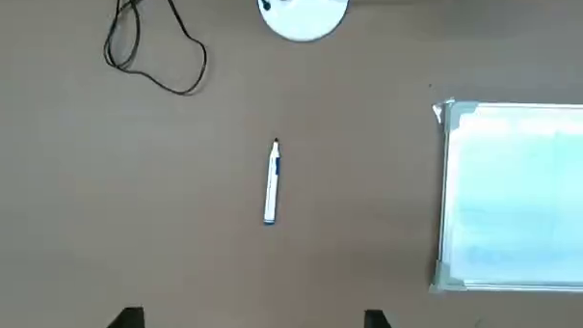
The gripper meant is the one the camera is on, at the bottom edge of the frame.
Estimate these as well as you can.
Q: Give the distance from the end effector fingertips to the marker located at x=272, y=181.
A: It's 44.3 centimeters.
